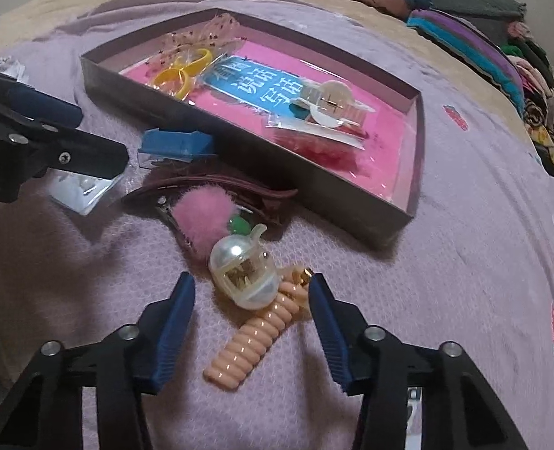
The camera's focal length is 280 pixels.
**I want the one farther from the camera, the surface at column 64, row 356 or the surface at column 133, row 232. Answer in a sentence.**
The surface at column 133, row 232 is deeper.

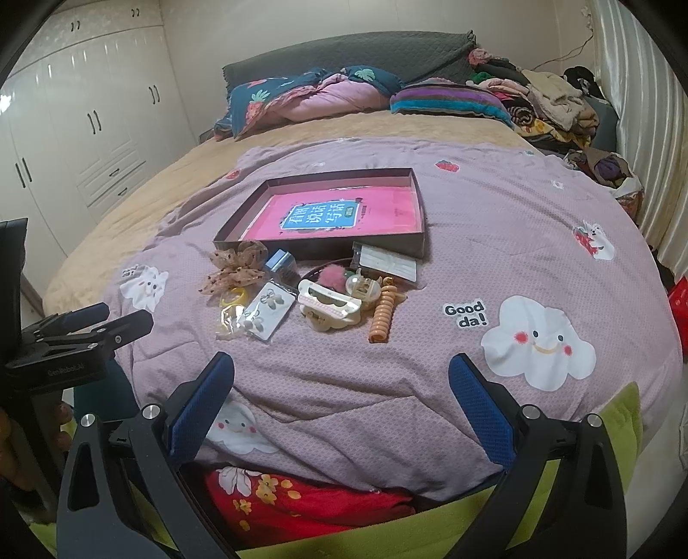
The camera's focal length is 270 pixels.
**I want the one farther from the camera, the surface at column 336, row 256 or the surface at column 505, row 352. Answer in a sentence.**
The surface at column 336, row 256 is deeper.

